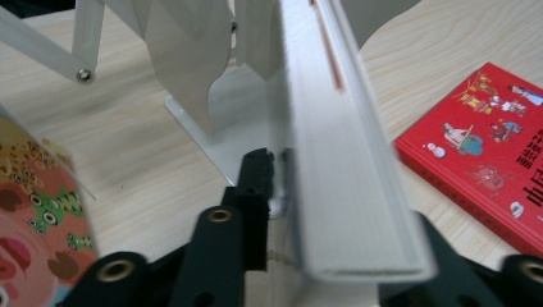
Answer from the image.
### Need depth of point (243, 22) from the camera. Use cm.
22.1 centimeters

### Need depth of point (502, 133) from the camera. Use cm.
22.0 centimeters

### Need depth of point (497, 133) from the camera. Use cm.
22.0 centimeters

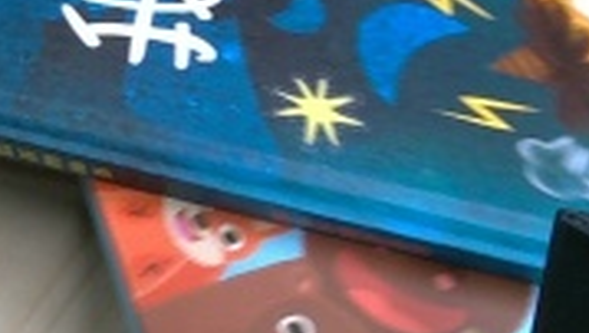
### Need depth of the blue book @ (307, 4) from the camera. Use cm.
17.0 centimeters

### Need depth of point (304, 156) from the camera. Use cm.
13.9 centimeters

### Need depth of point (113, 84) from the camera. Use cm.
14.0 centimeters

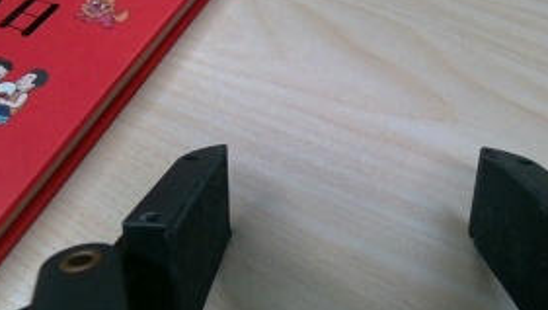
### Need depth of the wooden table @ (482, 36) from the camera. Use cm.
13.6 centimeters

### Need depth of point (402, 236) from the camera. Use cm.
10.5 centimeters

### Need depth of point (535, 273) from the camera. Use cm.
6.8 centimeters

